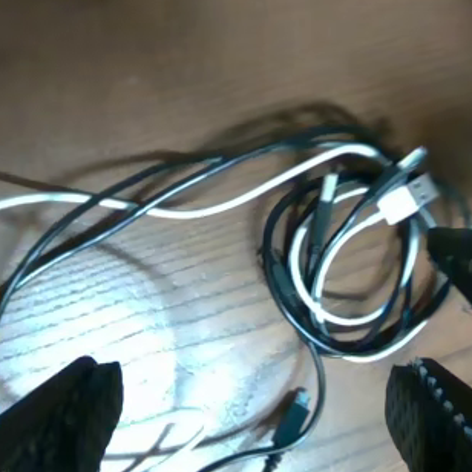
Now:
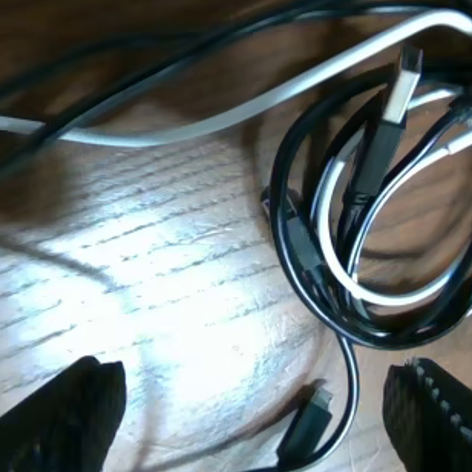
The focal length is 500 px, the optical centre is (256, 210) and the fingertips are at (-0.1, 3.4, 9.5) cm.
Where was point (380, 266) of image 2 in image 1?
[337, 304]
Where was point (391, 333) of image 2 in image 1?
[348, 350]
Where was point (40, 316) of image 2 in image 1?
[121, 323]
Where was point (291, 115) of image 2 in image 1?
[272, 203]
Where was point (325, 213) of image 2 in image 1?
[296, 260]
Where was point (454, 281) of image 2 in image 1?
[388, 309]
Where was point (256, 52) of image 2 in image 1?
[255, 168]
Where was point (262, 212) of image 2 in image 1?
[258, 262]
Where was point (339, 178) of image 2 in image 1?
[303, 239]
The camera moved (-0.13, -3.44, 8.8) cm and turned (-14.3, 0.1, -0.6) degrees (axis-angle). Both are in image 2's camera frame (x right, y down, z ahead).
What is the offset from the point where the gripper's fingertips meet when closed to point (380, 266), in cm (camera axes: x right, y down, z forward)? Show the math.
Same point in image 1: (337, 304)
Lens distortion: small
Corrected for the turn = (337, 304) rotated by (14.3, -0.1, 0.6) degrees = (335, 179)
Disparity in y = 179 - 266 = -87 px
Pixels from centre = 179 - 210 = -31 px
Depth = (focal length * move down - pixels from centre * move ahead) / disparity = (500 * (-3.44) - (-31) * 8.8) / (-87) = (-1720 - (-272.8)) / (-87) = -1447.2 / (-87) = 16.6 cm
Right of the camera = (x - centre x) * depth / focal length = (380 - 256) * 16.6 / 500 = 4.1 cm
Down from the camera = (y - centre y) * depth / focal length = (266 - 210) * 16.6 / 500 = 1.9 cm
Offset = (right, down, depth) - fingertips = (4.1, 1.9, 16.6) - (-0.1, 3.4, 9.5) = (4.2, -1.5, 7.1) cm
If I closed now, would that point be between the fingertips? no
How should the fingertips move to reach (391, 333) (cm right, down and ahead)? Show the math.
Same point in image 1: (348, 350)
Lens distortion: small
Corrected for the turn = (348, 350) rotated by (14.3, -0.1, 0.6) degrees = (343, 223)
Disparity in y = 223 - 333 = -110 px
Pixels from centre = 223 - 210 = 13 px
Depth = (focal length * move down - pixels from centre * move ahead) / disparity = (500 * (-3.44) - 13 * 8.8) / (-110) = (-1720 - 114.4) / (-110) = -1834.4 / (-110) = 16.7 cm
Right of the camera = (x - centre x) * depth / focal length = (391 - 256) * 16.7 / 500 = 4.5 cm
Down from the camera = (y - centre y) * depth / focal length = (333 - 210) * 16.7 / 500 = 4.1 cm
Offset = (right, down, depth) - fingertips = (4.5, 4.1, 16.7) - (-0.1, 3.4, 9.5) = (4.6, 0.7, 7.2) cm
If I closed now, would that point be between the fingertips? no
